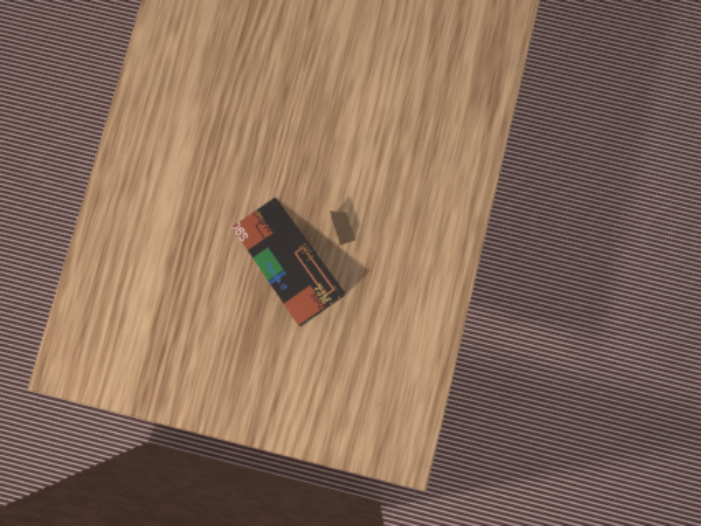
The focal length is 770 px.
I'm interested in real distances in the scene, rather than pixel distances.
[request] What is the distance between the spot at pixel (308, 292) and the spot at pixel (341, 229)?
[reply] 10.2 centimetres.
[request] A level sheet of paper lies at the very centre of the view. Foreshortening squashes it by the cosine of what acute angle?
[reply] 7 deg.
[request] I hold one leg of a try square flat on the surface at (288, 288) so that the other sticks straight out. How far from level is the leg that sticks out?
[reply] 70 deg.
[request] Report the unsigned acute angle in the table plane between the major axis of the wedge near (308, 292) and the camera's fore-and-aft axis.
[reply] 35 deg.
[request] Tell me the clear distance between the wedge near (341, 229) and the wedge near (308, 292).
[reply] 3.6 centimetres.
